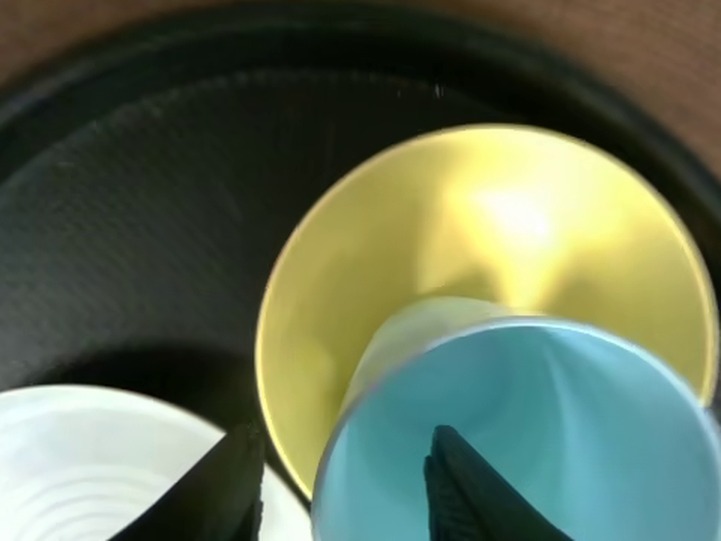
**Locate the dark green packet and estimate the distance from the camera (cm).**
no dark green packet visible

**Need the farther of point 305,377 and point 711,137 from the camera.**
point 711,137

